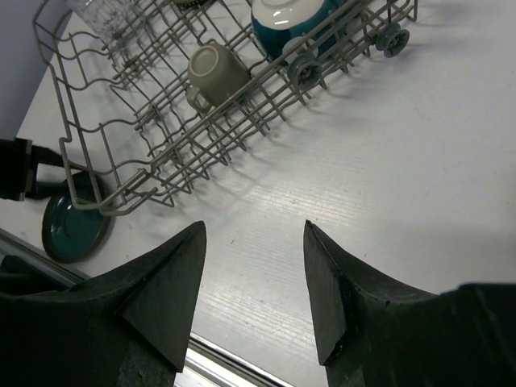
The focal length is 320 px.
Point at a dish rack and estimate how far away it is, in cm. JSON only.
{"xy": [139, 76], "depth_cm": 51.2}
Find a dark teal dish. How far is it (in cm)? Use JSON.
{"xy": [72, 233], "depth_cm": 47.3}
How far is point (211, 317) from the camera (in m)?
0.35
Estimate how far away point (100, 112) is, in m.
0.53
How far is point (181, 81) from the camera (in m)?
0.46
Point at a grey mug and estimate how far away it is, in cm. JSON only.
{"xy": [218, 74], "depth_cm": 36.2}
